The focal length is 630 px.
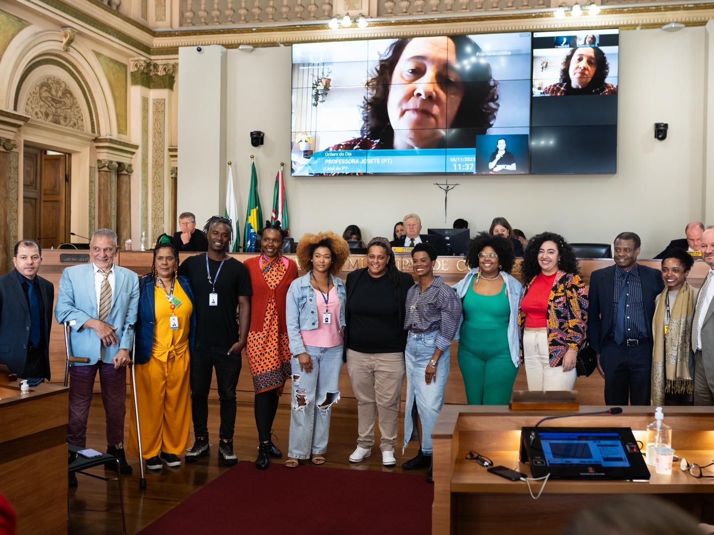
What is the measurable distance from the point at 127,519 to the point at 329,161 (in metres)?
6.23

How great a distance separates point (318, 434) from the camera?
4.14m

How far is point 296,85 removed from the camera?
884cm

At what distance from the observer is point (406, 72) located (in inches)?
331

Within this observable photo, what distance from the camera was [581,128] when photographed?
315 inches

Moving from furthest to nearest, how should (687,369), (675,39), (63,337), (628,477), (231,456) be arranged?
(675,39)
(63,337)
(231,456)
(687,369)
(628,477)

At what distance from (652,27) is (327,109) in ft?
15.1

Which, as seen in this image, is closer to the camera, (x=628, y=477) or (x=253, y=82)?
(x=628, y=477)

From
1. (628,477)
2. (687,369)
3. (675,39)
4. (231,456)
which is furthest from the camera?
(675,39)

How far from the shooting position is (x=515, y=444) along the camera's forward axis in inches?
105

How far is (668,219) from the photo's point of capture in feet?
27.0

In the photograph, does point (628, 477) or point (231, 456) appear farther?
point (231, 456)

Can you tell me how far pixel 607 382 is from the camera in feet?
11.7

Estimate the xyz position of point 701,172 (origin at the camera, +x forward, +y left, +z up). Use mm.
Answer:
(8075, -4454, 1232)

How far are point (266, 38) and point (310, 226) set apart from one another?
319 centimetres

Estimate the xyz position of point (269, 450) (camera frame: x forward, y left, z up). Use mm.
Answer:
(4118, 571, -1200)

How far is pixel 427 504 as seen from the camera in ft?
11.3

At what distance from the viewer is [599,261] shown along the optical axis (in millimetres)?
5551

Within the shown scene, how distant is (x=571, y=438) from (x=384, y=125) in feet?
21.6

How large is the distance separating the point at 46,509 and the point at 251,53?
7.90m

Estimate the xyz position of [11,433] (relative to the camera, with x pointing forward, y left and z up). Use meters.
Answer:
(2.62, 1.42, -0.68)

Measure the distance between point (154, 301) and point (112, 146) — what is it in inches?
286

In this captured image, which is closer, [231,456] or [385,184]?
[231,456]
